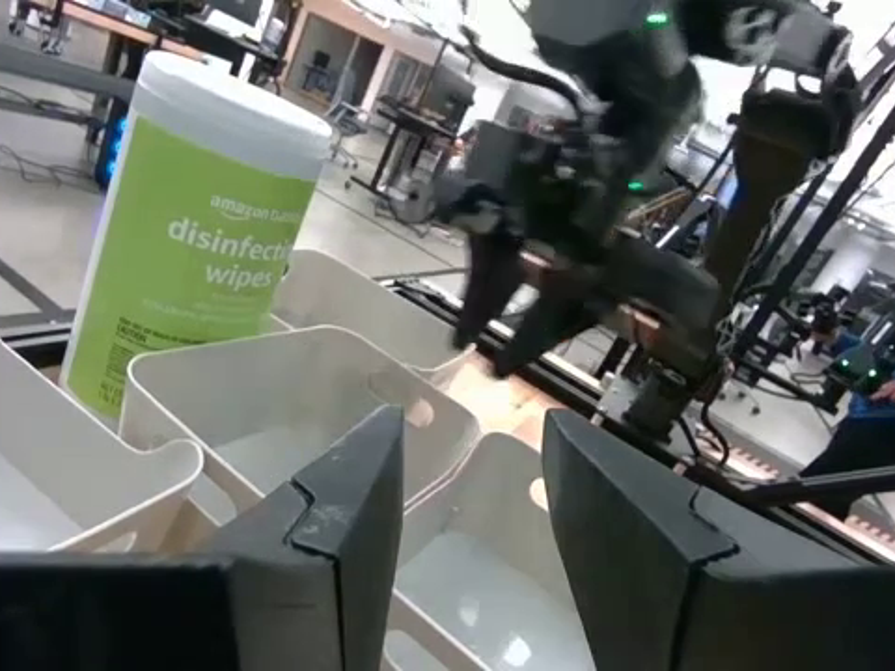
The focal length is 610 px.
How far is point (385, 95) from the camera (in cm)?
472.6
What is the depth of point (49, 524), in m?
0.284
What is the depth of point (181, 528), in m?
0.271
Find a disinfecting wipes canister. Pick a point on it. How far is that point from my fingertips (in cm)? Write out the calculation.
Where the fingertips would meet: at (479, 446), depth ≈ 11.0 cm
Disinfecting wipes canister: at (222, 151), depth ≈ 29.7 cm
Forward = object depth − fingertip depth = 29.7 − 11.0 = 18.7 cm
Right of the fingertips ≈ -10.9 cm
Down from the fingertips ≈ -11.2 cm
Straight-line distance = √(forward² + right² + down²) = √(18.7² + (-10.9)² + (-11.2)²) = 24.4 cm
